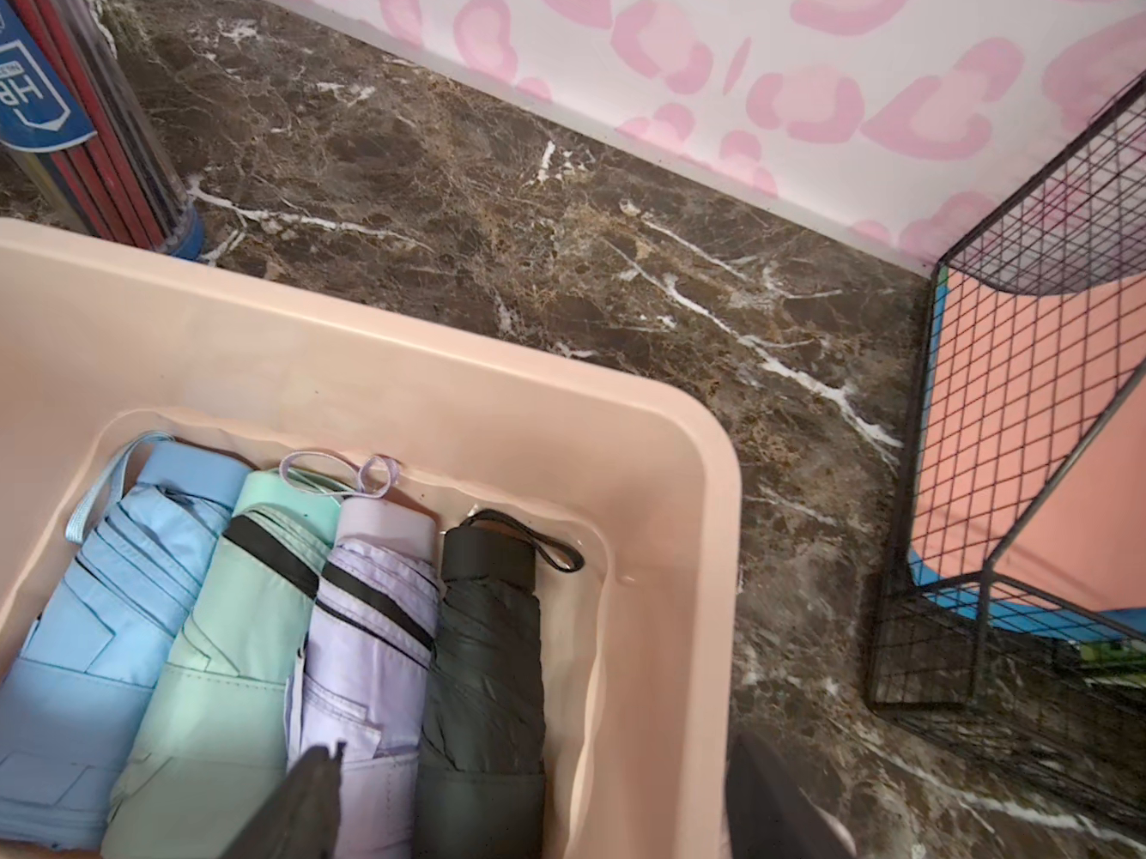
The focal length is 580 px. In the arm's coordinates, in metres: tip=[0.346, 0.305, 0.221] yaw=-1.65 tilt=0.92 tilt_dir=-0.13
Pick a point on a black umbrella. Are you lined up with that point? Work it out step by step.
Black umbrella: pixel (477, 837)
Spot straight below the gripper: (493, 768)
Gap right in the picture ≈ -0.006 m
Gap up in the picture ≈ -0.023 m
Picture right, in the arm's axes = (cos(yaw), sin(yaw)) = (cos(-1.65), sin(-1.65)) = (-0.079, -0.997)
Picture up, in the arm's axes = (-sin(yaw), cos(yaw)) = (0.997, -0.079)
Move = gap right * picture right + gap up * picture up = -0.006 * (-0.079, -0.997) + (-0.023) * (0.997, -0.079) = (-0.022, 0.008) m
Target = tip + move = (0.346, 0.305) + (-0.022, 0.008) = (0.324, 0.313) m
Distance to move = sqrt((-0.022)^2 + 0.008^2) = 0.023 m
Lined up (within 0.02 m)? 0.023 >= 0.02, so no
